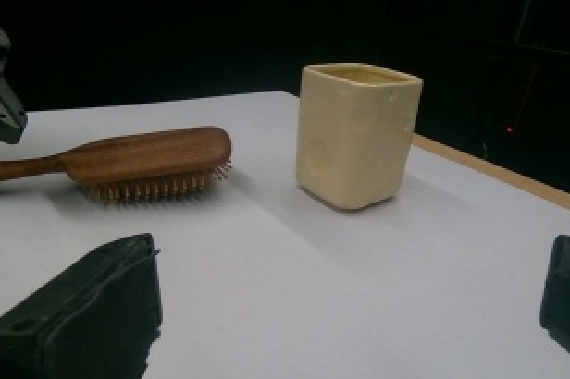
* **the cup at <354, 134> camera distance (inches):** 12.3
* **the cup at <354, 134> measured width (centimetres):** 9.7
